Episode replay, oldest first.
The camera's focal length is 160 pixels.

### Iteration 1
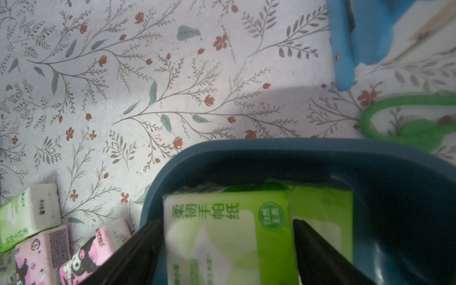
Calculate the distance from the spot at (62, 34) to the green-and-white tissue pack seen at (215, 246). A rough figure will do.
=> The distance is about 371 mm.

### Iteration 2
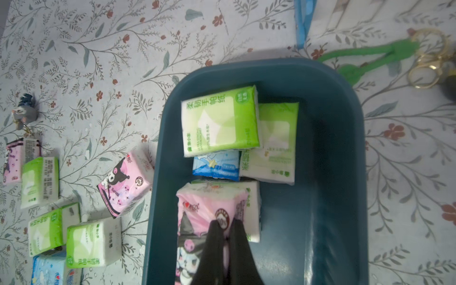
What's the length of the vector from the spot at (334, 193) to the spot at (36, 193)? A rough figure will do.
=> Somewhere around 417 mm.
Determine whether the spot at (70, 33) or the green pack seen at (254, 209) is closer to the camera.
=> the green pack seen at (254, 209)
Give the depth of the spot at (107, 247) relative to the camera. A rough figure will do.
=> Depth: 207 mm.

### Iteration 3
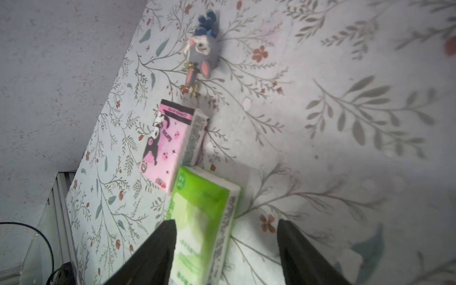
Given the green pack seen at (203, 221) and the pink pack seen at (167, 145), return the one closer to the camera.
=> The green pack is in front.
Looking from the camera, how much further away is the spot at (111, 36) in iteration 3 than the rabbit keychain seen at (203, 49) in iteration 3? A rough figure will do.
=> 200 mm, approximately.
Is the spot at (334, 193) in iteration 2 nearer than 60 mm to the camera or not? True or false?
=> false
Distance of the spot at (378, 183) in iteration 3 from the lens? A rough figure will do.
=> It's roughly 87 mm from the lens.
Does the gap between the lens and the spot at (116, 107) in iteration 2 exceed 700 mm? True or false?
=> false
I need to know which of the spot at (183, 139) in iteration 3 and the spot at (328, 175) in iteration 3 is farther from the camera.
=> The spot at (183, 139) in iteration 3 is deeper.
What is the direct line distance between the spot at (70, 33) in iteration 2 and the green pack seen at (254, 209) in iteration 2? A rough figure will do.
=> About 477 mm, straight-line.
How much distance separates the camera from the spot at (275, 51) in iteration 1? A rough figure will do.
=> Around 153 mm.
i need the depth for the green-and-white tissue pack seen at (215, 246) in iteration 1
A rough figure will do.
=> The depth is 85 mm.
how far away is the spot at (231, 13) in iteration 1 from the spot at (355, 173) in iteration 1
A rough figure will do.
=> About 182 mm apart.
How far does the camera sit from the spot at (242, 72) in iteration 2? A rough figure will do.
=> Depth: 140 mm.
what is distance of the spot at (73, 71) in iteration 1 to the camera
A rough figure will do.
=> 237 mm, roughly.
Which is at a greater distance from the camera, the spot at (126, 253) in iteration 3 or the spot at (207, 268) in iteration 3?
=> The spot at (126, 253) in iteration 3 is farther.
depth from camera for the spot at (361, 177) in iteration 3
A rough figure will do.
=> Looks like 91 mm.
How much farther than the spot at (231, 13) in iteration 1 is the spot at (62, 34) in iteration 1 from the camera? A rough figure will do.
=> Estimated 83 mm.
